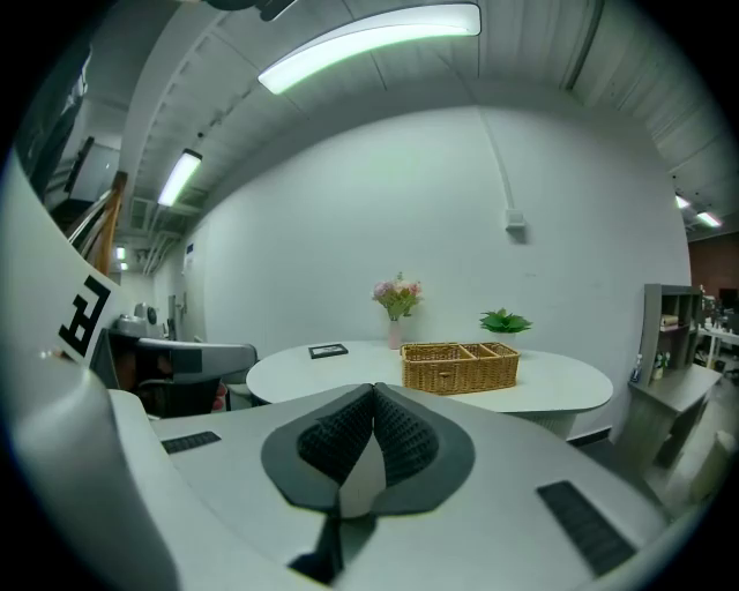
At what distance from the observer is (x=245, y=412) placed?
0.202 feet

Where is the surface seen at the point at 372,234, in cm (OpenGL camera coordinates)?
(0.6, 35.5, -96.7)

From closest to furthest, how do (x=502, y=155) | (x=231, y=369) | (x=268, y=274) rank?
1. (x=231, y=369)
2. (x=502, y=155)
3. (x=268, y=274)

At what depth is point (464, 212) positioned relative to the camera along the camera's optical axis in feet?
2.595

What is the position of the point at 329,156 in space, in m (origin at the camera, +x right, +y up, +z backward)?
(-0.310, 1.047, -1.076)

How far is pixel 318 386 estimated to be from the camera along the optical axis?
1.537ft

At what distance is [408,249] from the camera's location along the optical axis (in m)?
0.899

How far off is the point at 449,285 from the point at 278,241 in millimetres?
1244

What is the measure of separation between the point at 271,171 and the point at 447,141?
1512mm

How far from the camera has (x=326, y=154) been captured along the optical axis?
1.087 meters

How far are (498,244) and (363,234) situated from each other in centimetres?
73.1

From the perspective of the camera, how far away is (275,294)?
1249 mm

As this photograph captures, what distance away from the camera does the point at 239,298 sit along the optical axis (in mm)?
1454

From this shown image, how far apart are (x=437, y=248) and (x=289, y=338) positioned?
1.151 m

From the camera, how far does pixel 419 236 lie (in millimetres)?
876

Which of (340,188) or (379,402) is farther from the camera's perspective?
(340,188)

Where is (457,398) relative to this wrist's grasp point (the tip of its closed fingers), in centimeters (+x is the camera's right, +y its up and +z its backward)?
(22.1, -20.0, -26.4)

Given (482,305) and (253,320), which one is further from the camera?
(253,320)

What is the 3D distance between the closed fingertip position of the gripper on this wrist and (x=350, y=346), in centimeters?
75.8

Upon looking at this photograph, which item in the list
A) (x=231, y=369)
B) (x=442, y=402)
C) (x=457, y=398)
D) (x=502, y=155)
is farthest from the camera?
(x=502, y=155)

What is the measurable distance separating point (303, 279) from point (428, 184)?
38.77 inches

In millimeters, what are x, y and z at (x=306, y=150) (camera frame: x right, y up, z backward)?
(-542, 1227, -1160)

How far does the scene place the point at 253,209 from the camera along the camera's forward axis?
4.545ft

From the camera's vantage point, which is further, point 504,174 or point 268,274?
point 268,274

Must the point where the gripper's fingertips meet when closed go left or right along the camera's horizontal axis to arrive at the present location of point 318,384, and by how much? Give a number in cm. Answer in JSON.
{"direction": "left", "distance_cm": 15.1}

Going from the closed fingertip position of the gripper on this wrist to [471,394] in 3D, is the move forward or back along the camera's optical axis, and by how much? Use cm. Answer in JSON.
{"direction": "forward", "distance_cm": 27.6}

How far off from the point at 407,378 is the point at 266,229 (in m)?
1.543
